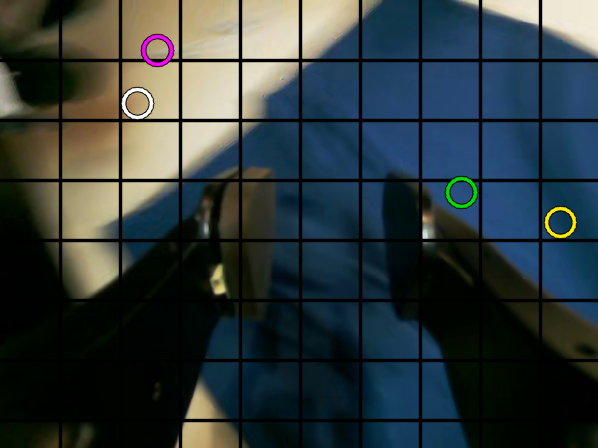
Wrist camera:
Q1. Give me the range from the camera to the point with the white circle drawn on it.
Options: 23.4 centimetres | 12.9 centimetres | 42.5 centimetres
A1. 42.5 centimetres

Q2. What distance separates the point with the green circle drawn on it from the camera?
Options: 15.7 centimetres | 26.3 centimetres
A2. 26.3 centimetres

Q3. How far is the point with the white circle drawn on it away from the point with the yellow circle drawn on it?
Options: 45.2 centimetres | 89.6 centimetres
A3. 45.2 centimetres

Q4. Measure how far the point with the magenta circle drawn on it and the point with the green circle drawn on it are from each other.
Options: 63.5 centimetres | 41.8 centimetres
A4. 41.8 centimetres

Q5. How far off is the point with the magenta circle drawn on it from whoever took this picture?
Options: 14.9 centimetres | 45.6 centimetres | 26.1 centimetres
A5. 45.6 centimetres

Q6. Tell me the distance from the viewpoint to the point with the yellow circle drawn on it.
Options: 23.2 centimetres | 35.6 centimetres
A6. 23.2 centimetres

